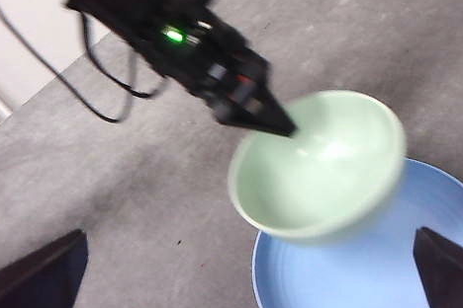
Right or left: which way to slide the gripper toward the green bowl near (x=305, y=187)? right
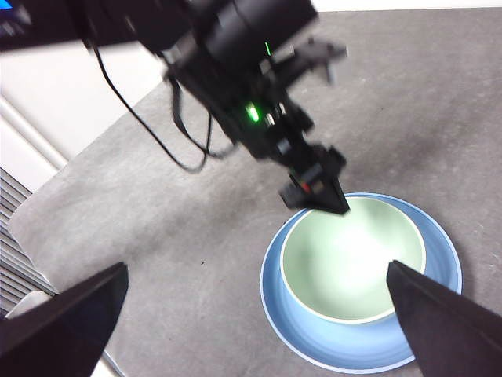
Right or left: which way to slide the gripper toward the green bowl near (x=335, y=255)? right
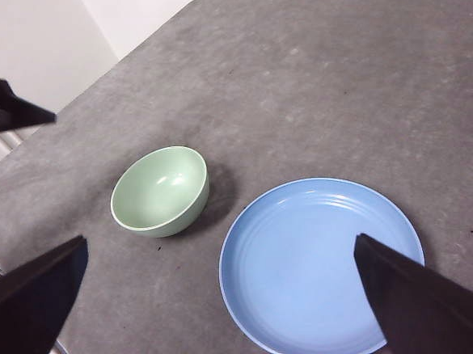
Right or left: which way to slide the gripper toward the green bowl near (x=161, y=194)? left
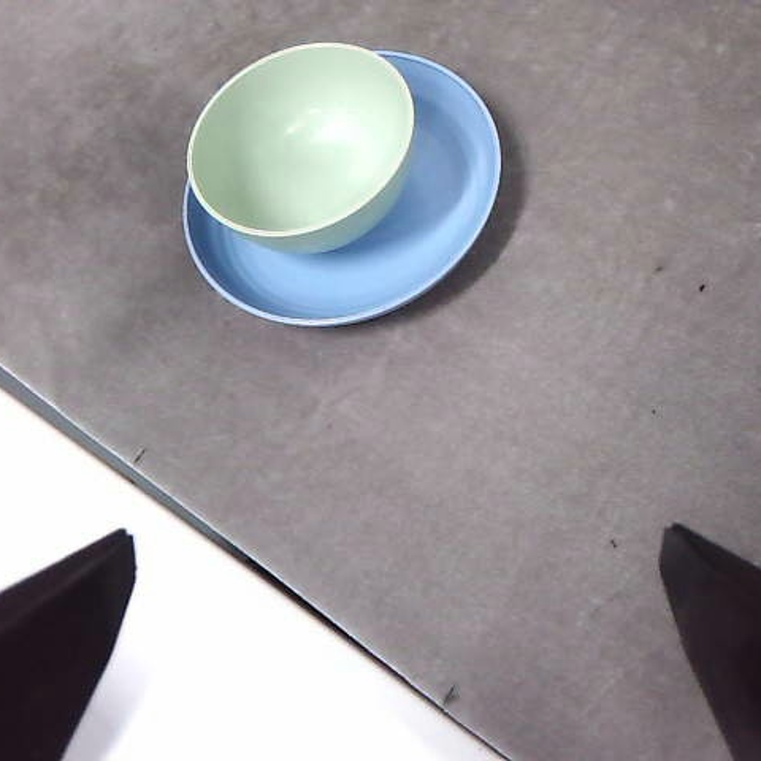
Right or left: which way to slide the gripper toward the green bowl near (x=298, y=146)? left
